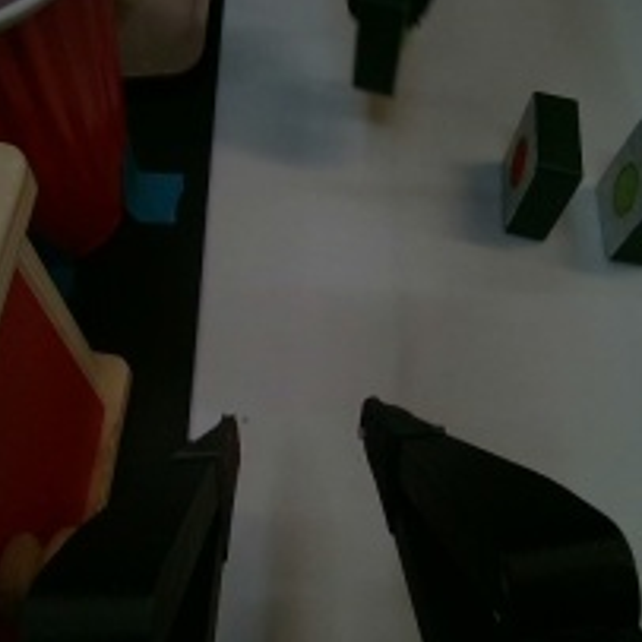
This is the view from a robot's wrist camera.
1. Which is farther from the spot the photo was taken from, the spot at pixel (314, 501) or the spot at pixel (517, 355)? Return JSON.
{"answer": "spot at pixel (517, 355)"}
2. Which is farther from the spot the photo was taken from, the spot at pixel (450, 526) or the spot at pixel (536, 162)? Return JSON.
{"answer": "spot at pixel (536, 162)"}
3. Which is farther from the spot the photo was taken from, the spot at pixel (4, 539) or the spot at pixel (175, 520)? Return JSON.
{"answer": "spot at pixel (4, 539)"}
4. Depth of the spot at pixel (428, 507) from the viewer? Use mm. Roughly is fine. Return JSON.
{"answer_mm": 100}
